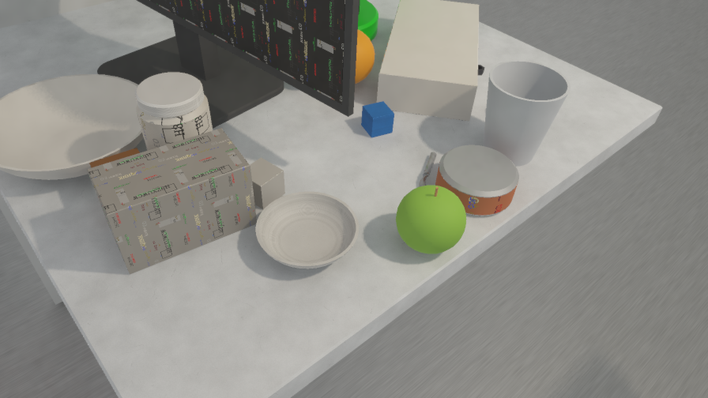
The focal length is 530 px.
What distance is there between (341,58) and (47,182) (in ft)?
1.14

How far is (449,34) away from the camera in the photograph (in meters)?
0.75

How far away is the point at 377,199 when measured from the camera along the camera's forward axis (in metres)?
0.58

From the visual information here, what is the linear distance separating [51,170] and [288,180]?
23.4 centimetres

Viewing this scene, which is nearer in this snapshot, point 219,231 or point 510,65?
point 219,231

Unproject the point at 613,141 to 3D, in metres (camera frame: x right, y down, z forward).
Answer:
(0.327, -0.072, 0.674)

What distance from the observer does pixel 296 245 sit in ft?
1.70

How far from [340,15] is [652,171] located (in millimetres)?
1460

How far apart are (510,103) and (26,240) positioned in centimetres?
95.7

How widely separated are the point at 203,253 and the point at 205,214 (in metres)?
0.04

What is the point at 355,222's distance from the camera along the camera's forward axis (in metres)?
0.52

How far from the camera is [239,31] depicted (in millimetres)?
590

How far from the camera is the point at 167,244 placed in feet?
1.61

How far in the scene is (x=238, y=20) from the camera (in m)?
0.58

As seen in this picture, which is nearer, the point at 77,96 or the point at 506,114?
the point at 506,114

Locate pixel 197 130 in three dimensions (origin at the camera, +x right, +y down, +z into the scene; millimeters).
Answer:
(-158, -69, 540)

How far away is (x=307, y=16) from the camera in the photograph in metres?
0.51

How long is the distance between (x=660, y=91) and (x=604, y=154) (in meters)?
1.56

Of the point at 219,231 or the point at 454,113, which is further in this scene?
the point at 454,113

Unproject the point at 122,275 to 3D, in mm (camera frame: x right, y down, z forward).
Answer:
(-211, 70, 489)

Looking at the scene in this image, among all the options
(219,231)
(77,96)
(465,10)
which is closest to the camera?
(219,231)

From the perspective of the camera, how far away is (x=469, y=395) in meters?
1.07

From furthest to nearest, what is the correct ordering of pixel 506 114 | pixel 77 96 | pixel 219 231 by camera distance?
1. pixel 77 96
2. pixel 506 114
3. pixel 219 231
